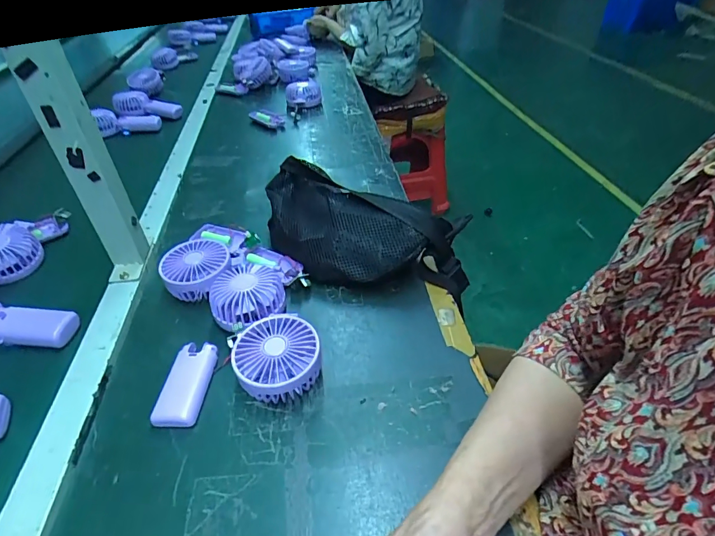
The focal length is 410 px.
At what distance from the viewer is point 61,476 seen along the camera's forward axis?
0.349 m

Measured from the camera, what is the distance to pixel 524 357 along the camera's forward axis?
358 mm

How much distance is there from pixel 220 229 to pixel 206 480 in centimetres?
36.7

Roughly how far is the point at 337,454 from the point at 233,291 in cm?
21.1

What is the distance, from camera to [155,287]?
56.1 cm

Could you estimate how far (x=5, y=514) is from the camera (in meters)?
0.320

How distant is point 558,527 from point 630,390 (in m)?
0.136

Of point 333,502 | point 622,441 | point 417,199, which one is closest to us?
point 622,441

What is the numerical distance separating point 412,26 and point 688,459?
5.375ft

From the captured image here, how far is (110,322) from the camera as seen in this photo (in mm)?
482

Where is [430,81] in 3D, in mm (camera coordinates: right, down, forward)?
(330, -849, 1872)

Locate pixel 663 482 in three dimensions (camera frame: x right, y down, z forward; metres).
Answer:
(0.153, 0.108, 0.212)

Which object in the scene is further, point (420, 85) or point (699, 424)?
point (420, 85)

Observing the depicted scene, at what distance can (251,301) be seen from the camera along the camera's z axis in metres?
0.464

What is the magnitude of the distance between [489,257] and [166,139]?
133.1 cm

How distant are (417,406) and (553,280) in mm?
1532

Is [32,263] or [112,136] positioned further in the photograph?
[112,136]

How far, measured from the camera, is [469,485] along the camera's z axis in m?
0.270

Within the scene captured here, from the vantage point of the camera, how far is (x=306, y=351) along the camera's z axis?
1.326 ft

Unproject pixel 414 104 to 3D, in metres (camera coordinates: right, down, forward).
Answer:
(0.233, -0.685, 1.719)

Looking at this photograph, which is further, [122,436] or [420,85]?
[420,85]

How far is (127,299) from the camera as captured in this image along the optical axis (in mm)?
519

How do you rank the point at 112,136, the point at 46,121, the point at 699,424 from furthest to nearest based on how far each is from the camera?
the point at 112,136 → the point at 46,121 → the point at 699,424
